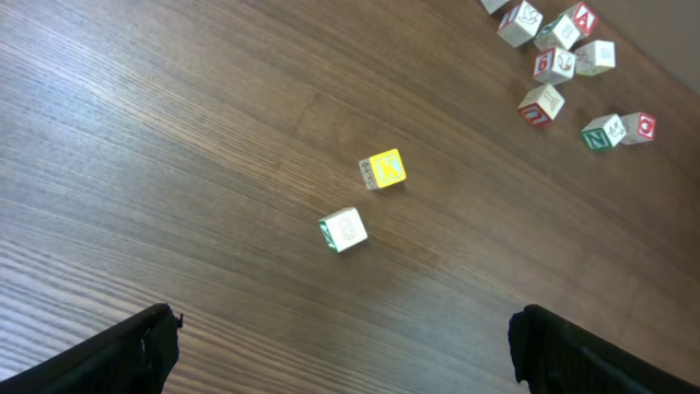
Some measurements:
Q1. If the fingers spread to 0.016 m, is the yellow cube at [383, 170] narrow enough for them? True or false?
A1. false

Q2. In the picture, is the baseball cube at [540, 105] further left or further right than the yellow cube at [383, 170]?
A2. right

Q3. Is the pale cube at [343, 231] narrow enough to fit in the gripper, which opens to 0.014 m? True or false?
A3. false

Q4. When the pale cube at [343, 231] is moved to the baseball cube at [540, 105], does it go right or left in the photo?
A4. right

